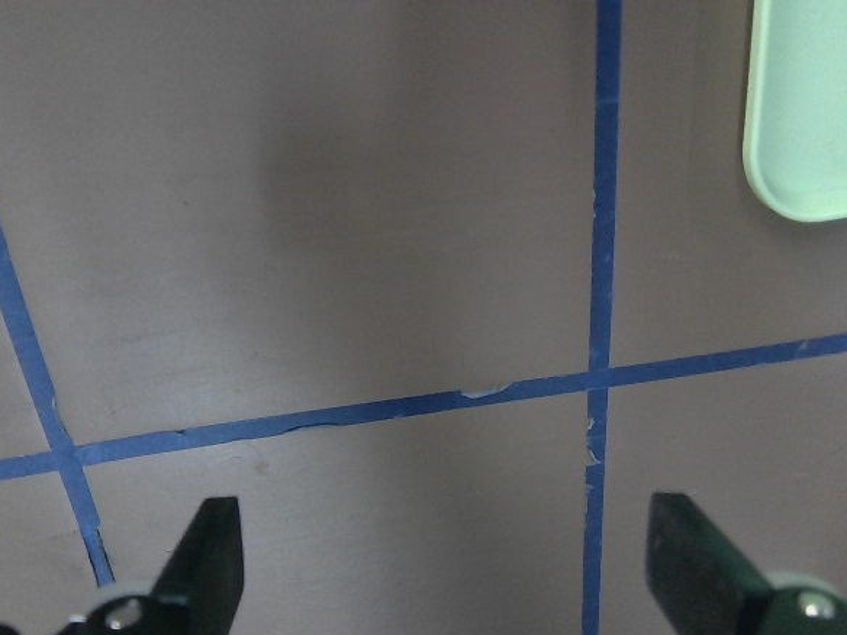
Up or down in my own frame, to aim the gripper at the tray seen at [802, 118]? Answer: Up.
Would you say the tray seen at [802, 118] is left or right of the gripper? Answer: Right.
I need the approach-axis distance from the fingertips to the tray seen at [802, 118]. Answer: Around 143 millimeters.
